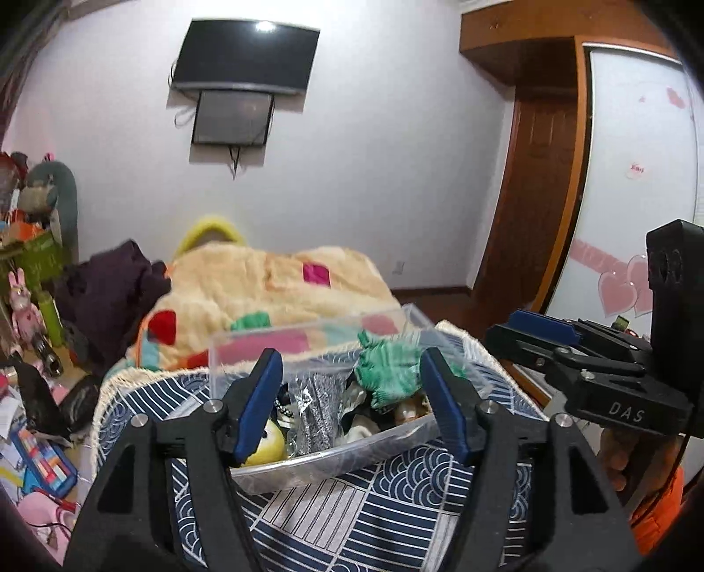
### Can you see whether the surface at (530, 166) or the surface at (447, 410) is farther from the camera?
The farther one is the surface at (530, 166).

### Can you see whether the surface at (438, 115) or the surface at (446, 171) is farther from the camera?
The farther one is the surface at (446, 171).

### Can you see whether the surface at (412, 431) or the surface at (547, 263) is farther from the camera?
The farther one is the surface at (547, 263).

